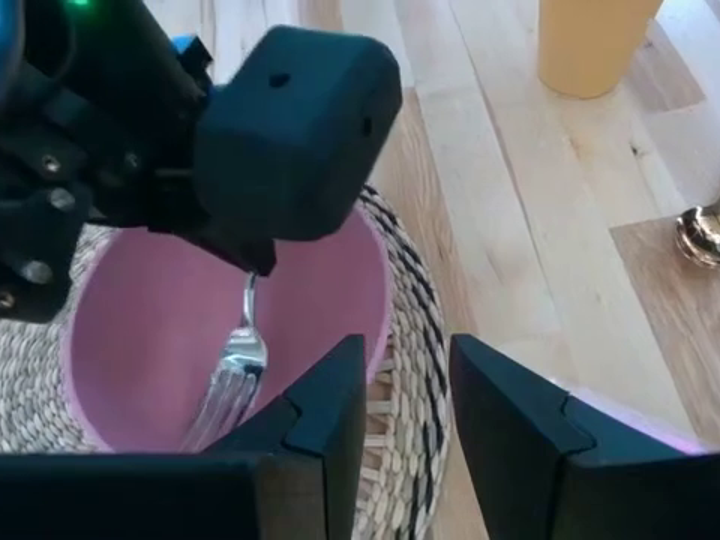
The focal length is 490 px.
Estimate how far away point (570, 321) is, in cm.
25.8
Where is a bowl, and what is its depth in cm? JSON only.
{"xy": [138, 362], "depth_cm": 25.0}
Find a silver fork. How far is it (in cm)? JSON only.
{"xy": [230, 372], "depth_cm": 26.0}
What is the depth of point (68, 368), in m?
0.213
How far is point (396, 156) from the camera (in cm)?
32.7
